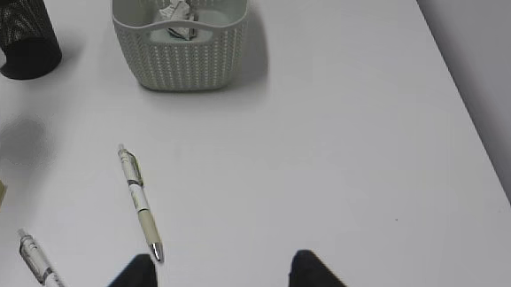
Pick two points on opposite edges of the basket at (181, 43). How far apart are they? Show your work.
Actual size: about 13.0 cm
Opposite edges: (120, 46), (242, 46)
Apparent size = 242 - 120 = 122 px
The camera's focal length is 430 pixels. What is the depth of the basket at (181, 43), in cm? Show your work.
Depth = focal length * actual size / apparent size = 430 * 13.0 / 122 = 45.8 cm
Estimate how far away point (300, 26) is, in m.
0.595
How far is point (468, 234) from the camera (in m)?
0.400
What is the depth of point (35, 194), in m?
0.425
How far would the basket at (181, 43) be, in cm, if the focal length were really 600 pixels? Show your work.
Depth = focal length * actual size / apparent size = 600 * 13.0 / 122 = 63.9 cm
